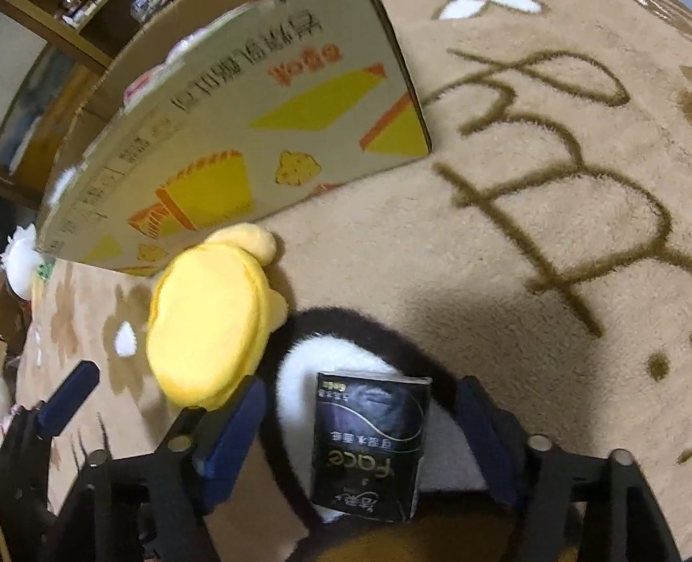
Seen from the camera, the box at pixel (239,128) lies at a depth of 10.8 cm.
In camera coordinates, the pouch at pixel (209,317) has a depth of 13.5 cm.
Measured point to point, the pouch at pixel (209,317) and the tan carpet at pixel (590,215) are 18.2 cm apart.
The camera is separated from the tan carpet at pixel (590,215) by 10.9 cm.
